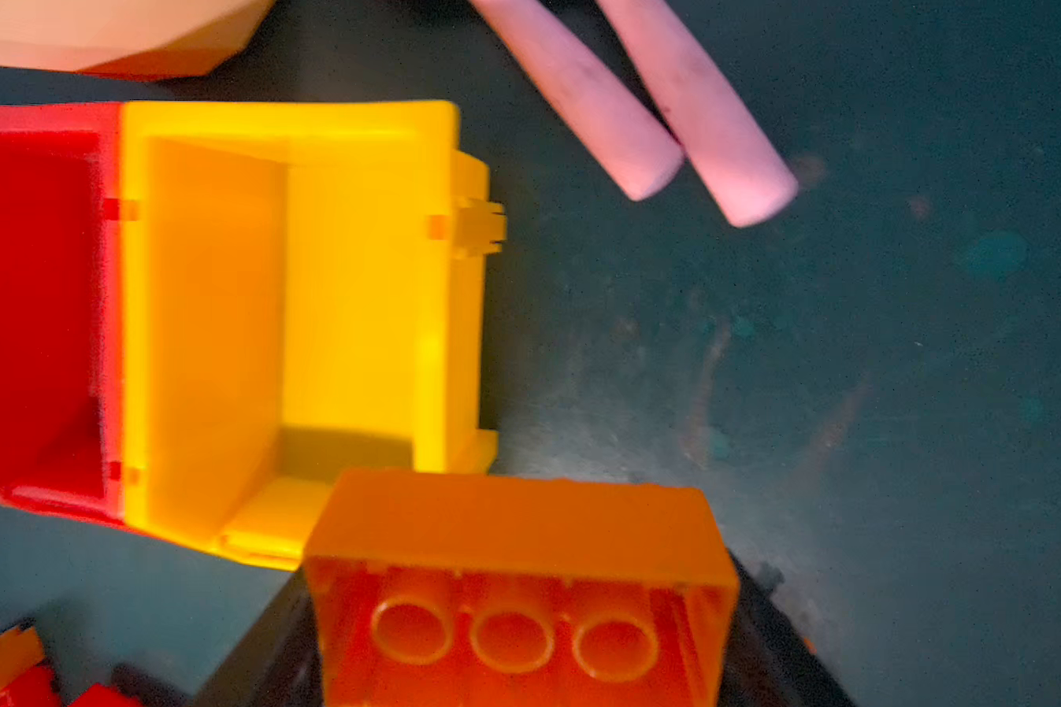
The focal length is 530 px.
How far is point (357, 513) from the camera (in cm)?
7.9
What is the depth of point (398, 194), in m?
0.24
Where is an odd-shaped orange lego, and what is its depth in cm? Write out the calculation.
Position in the image: (528, 605)
Edge pixels: (307, 582), (729, 621)
Size in pixels = sqrt((729 - 307)^2 + (621 - 582)^2) = 424 px
Physical size: about 5.6 cm
Depth = focal length * physical size / size in pixels = 530 * 5.6 / 424 = 7.0 cm
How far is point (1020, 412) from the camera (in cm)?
18.9
